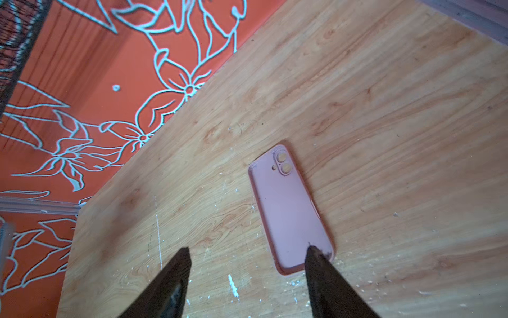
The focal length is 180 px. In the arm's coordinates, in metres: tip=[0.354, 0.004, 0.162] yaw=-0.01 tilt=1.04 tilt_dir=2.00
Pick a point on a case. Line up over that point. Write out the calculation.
Case: at (291, 209)
Going straight down, the gripper lands at: (322, 246)
Gap right in the image ≈ -0.030 m
Gap up in the image ≈ 0.041 m
Image right, in the arm's axes = (cos(yaw), sin(yaw)) = (cos(-0.01), sin(-0.01)) = (1.000, -0.010)
Image up, in the arm's axes = (-sin(yaw), cos(yaw)) = (0.010, 1.000)
Move = gap right * image right + gap up * image up = -0.030 * (1.000, -0.010) + 0.041 * (0.010, 1.000) = (-0.030, 0.041) m
Goal = tip + move = (0.354, 0.004) + (-0.030, 0.041) = (0.324, 0.045) m
Distance to move = sqrt((-0.030)^2 + 0.041^2) = 0.051 m
Lined up before moving (within 0.02 m)? 0.051 >= 0.02, so no
